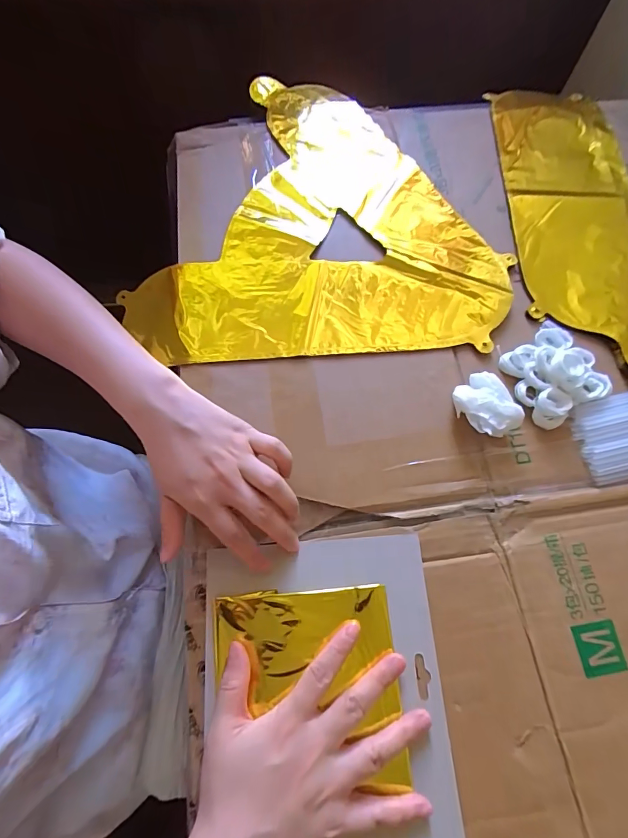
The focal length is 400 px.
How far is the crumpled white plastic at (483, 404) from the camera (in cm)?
33.9
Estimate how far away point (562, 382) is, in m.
0.340
